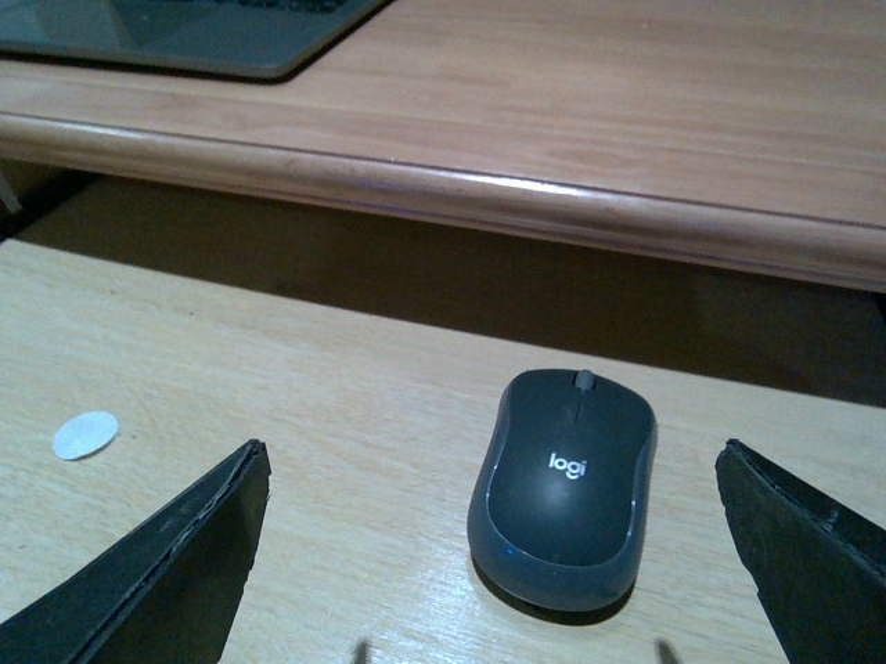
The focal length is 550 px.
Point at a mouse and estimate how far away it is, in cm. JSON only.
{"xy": [561, 490], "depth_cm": 17.3}
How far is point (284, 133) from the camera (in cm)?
25.6
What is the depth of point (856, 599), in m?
0.072
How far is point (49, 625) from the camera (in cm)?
6.1
